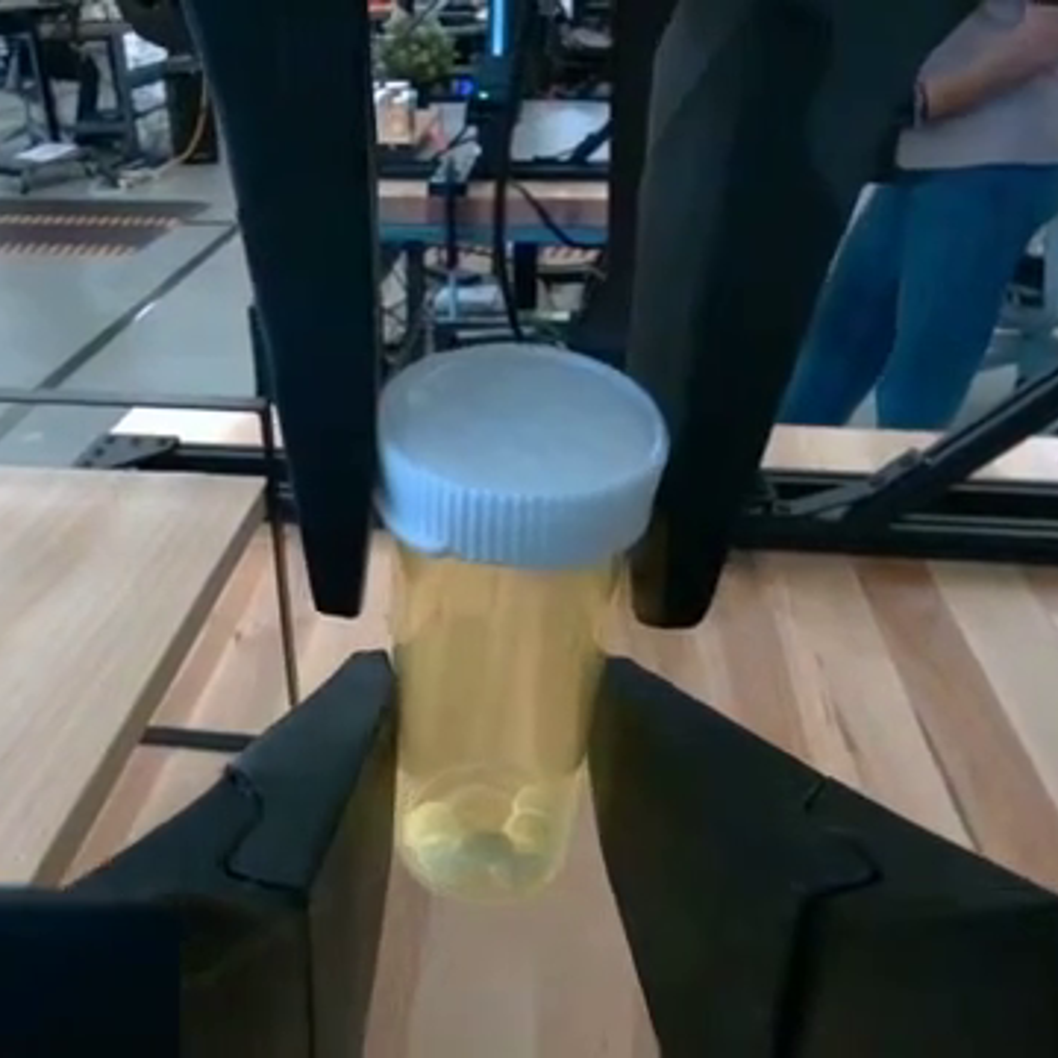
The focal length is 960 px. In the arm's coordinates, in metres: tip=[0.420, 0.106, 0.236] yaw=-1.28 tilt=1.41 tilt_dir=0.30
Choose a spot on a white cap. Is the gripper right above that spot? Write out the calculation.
White cap: at (521, 430)
Spot straight below the gripper: (508, 702)
Gap right in the picture ~ 0.001 m
Gap up in the picture ~ -0.008 m (measured parallel to the ground, though from here the point appears above the landing spot)
Picture right, in the arm's axes = (cos(yaw), sin(yaw)) = (cos(-1.28), sin(-1.28)) = (0.287, -0.958)
Picture up, in the arm's axes = (-sin(yaw), cos(yaw)) = (0.958, 0.287)
Move = gap right * picture right + gap up * picture up = 0.001 * (0.287, -0.958) + (-0.008) * (0.958, 0.287) = (-0.007, -0.003) m
Goal = tip + move = (0.420, 0.106) + (-0.007, -0.003) = (0.413, 0.103) m
Length of the move = sqrt((-0.007)**2 + (-0.003)**2) = 0.008 m
Lined up (within 0.02 m)? 0.008 < 0.02, so yes
